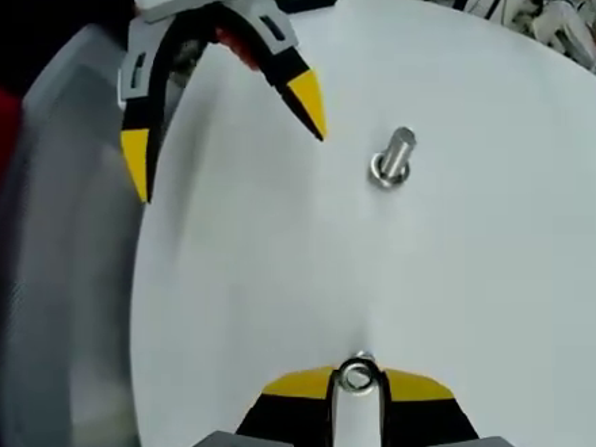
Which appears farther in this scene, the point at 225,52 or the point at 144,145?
the point at 225,52

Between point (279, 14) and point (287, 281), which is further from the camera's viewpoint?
point (287, 281)

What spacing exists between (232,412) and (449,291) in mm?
218

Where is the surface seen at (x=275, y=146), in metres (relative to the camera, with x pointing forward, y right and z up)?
(0.279, -0.024, 0.076)

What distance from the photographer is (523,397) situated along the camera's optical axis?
17.8cm

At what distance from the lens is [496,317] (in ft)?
0.687

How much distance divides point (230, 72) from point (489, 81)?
1.160ft

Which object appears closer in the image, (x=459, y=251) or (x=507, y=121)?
(x=459, y=251)

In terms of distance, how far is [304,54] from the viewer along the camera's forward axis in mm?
327

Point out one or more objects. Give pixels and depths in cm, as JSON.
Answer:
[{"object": "small washer", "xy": [358, 377], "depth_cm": 11.9}]

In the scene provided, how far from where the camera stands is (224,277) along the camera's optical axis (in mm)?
240

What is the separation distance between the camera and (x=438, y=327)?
0.698 feet

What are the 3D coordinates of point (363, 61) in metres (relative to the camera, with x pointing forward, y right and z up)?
(0.318, 0.075, 0.208)

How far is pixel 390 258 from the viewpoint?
23.6cm

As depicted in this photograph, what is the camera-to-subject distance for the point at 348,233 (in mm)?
245

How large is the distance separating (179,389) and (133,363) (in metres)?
0.055

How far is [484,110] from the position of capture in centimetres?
28.9

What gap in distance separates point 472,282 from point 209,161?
27.9 cm
